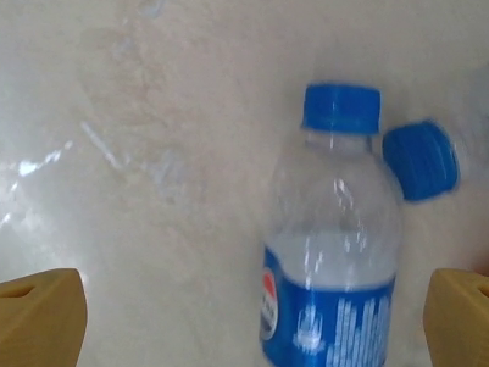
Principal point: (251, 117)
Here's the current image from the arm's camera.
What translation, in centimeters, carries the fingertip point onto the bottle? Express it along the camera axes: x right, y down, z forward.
(3.0, 1.2, 8.3)
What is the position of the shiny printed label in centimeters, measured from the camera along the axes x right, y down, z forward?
(2.8, 7.4, 17.5)
